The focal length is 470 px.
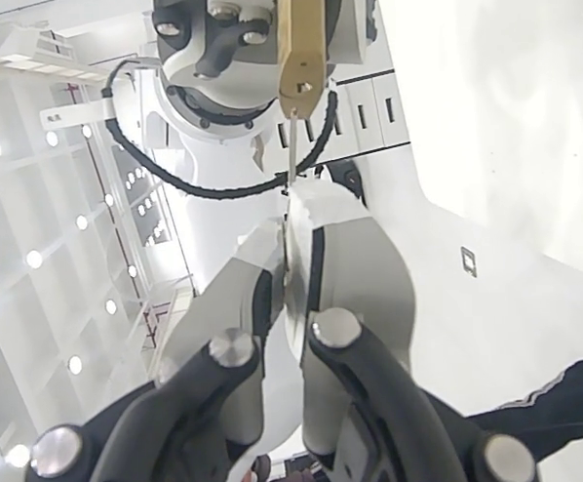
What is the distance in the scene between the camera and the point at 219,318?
4.21 inches

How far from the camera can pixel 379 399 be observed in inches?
3.40

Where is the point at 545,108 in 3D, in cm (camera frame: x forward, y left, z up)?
(34.5, -18.7, 9.6)

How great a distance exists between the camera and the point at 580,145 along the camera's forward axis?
1.053 feet

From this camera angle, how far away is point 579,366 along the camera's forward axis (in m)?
1.152

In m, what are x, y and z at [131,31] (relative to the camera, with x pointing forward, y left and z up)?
(5.928, 2.062, 2.766)

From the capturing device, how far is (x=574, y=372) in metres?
1.141

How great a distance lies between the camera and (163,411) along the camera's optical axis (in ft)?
0.272

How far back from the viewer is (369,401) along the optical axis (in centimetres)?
8.7

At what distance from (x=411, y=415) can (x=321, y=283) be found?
0.037m

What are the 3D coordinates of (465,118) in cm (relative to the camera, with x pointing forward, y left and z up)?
(47.1, -17.7, 12.2)

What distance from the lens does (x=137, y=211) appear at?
7.552 metres

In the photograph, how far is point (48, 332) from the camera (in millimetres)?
5727

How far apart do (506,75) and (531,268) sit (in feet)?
4.890
